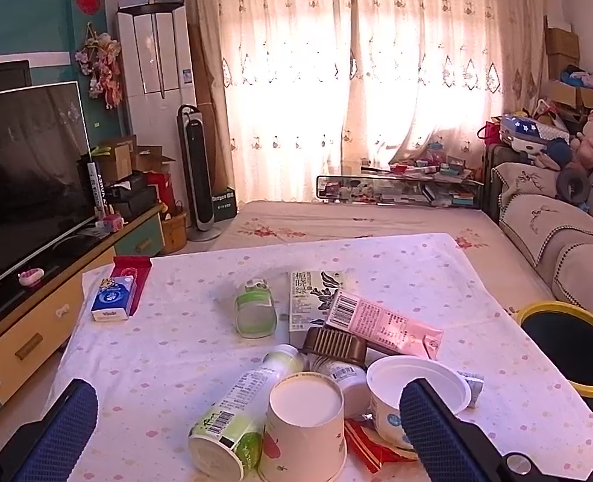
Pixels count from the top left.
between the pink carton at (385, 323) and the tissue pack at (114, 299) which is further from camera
tissue pack
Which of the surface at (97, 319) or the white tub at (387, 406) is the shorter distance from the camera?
white tub at (387, 406)
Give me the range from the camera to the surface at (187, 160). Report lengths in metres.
2.471
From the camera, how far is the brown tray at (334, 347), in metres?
0.342
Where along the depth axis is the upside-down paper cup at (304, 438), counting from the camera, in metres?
0.227
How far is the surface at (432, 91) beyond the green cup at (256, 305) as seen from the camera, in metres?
2.210
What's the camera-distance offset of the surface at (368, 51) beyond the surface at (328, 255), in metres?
1.996
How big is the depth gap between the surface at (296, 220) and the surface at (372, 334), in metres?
2.027
